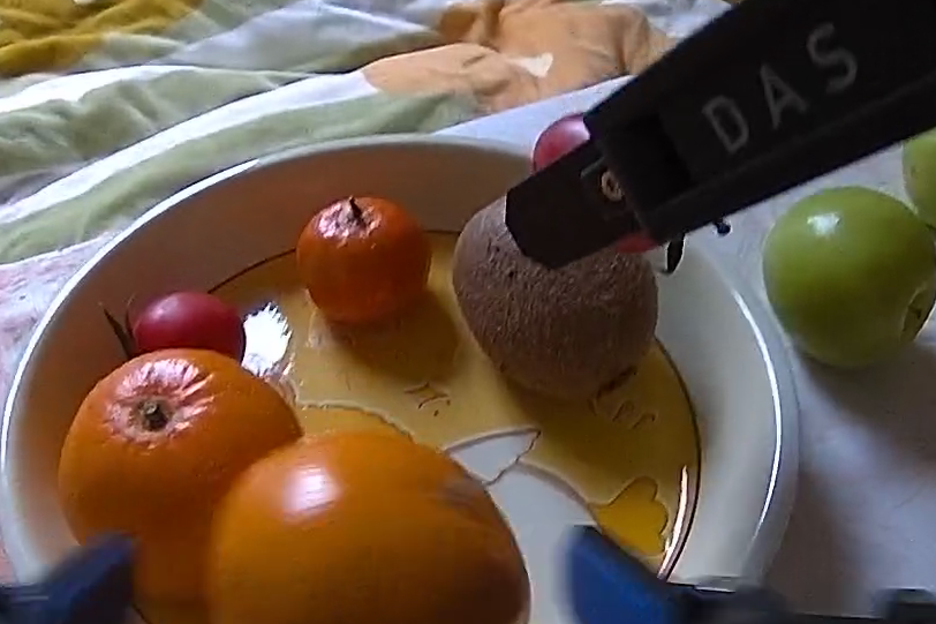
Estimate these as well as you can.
Query: If I drag the small tomato near [190, 325] straight toward the mandarin near [362, 260], which way does it move in the image, left or right?
Result: right
Query: With pixel x increasing to the right, is the image centre's x minus the small tomato near [190, 325]'s x-coordinate negative or positive?
Result: positive
Query: Were the photo reflected across its horizontal midline, where would the bowl near [755, 344] end up, right or left?
Result: right
